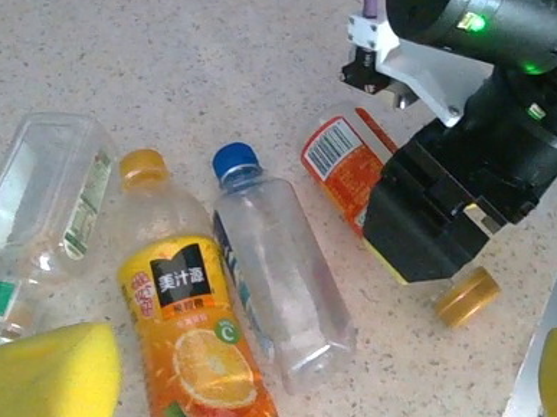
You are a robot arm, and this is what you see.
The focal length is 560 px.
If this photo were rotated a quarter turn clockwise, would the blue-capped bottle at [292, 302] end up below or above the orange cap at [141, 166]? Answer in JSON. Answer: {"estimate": "below"}
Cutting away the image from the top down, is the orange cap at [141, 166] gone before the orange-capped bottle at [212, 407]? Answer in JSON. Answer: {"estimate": "yes"}
